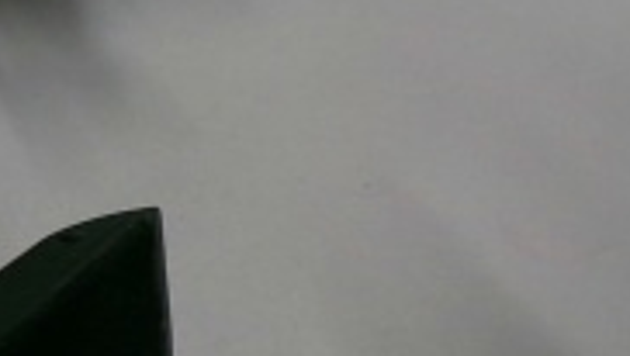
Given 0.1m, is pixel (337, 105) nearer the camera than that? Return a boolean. False
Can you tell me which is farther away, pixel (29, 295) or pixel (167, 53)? Pixel (167, 53).
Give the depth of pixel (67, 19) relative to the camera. ~0.340m.
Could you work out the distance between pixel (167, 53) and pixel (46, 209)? ~0.072m.
